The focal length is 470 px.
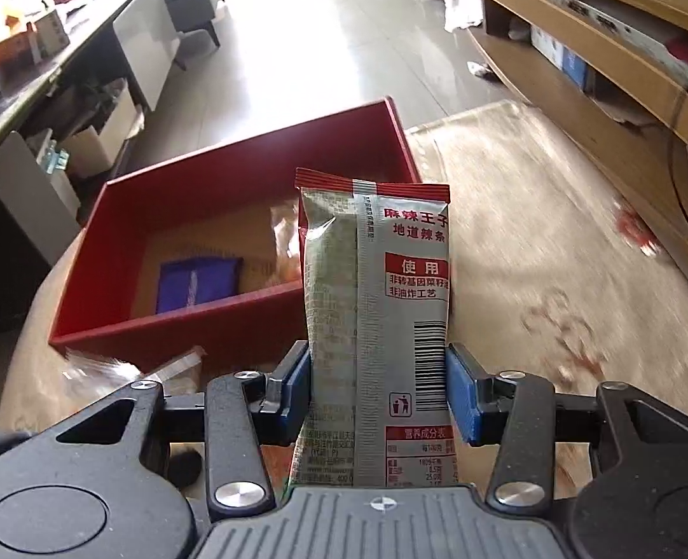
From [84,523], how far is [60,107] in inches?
41.51

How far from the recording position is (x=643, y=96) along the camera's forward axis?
0.425 metres

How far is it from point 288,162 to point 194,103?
1.062m

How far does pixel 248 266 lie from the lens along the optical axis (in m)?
0.380

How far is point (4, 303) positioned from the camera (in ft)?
1.992

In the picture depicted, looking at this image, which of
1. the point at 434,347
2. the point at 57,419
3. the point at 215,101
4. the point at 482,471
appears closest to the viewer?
the point at 434,347

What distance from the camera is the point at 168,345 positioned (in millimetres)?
295

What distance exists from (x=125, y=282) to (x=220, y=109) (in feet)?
3.172

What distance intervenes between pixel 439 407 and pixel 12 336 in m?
0.787

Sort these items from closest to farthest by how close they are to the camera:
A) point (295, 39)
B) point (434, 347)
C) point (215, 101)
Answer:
point (434, 347) < point (215, 101) < point (295, 39)

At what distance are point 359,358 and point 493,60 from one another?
888 millimetres

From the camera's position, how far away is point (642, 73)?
0.409 metres

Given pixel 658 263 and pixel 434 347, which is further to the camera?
pixel 658 263

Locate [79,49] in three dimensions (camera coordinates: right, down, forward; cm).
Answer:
(-52.1, -42.4, 73.0)

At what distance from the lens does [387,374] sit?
12.9 centimetres

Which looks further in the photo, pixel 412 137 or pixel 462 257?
pixel 412 137

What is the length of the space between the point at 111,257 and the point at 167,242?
0.059 metres

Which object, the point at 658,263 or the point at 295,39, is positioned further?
the point at 295,39

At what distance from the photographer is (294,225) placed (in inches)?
13.58

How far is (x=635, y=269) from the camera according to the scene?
0.944 feet

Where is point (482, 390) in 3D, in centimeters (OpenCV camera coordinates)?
(3.0, 2.5, 9.9)

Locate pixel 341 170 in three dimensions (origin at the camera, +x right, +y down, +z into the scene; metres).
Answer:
(-0.003, -0.095, 0.408)

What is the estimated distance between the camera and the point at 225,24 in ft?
6.046
